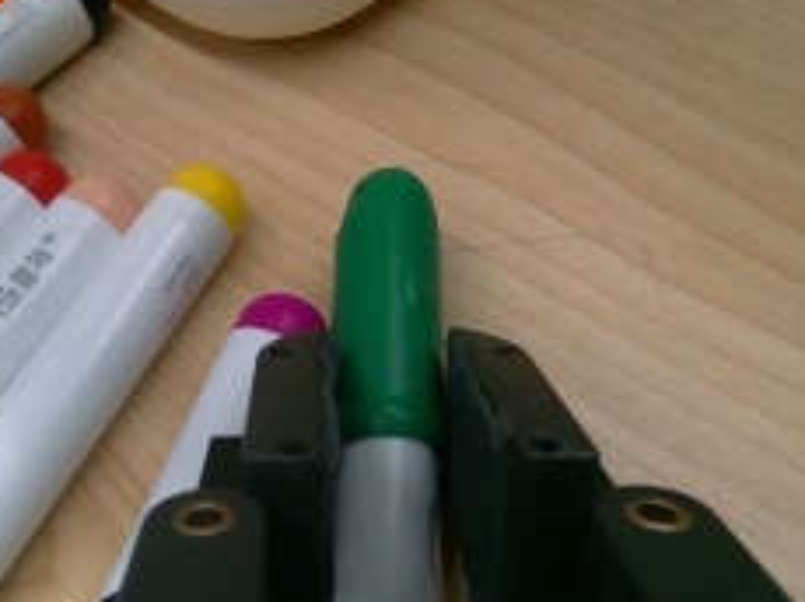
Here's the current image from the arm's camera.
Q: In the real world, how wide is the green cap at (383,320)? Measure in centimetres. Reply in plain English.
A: The green cap at (383,320) has a width of 1.3 centimetres.
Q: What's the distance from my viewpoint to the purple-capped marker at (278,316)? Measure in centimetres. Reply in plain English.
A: The distance between the lens and the purple-capped marker at (278,316) is 11.0 centimetres.
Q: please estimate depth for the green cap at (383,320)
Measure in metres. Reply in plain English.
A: The camera sees the green cap at (383,320) at a depth of 0.095 metres.
